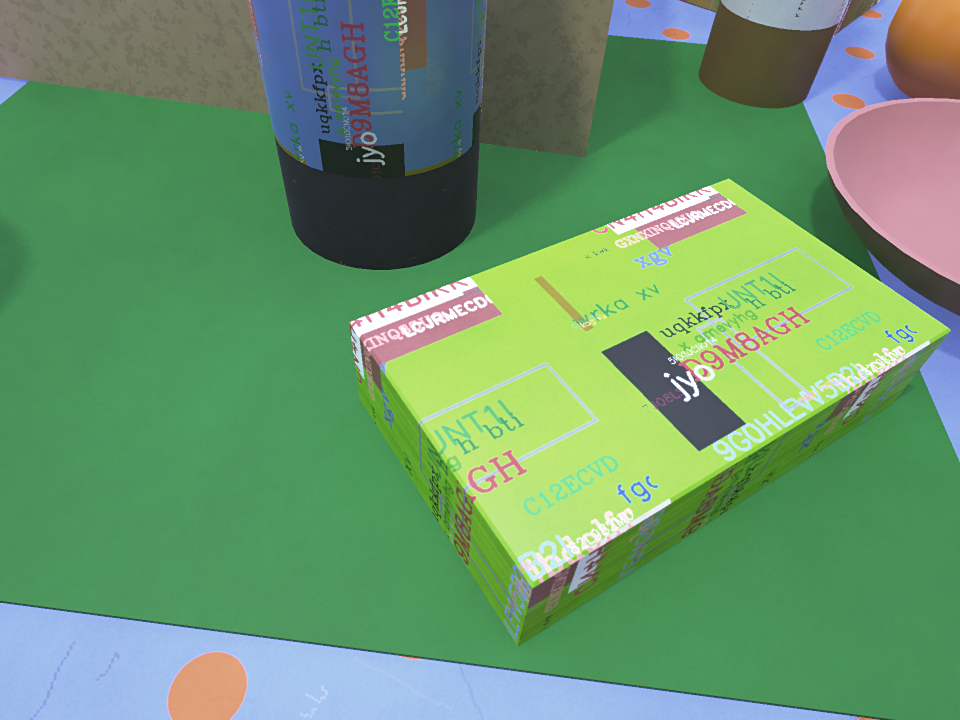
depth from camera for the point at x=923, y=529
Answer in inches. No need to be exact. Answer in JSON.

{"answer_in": 7}

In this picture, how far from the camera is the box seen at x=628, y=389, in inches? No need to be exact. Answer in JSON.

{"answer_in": 7}

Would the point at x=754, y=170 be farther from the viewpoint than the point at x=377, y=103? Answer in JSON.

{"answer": true}

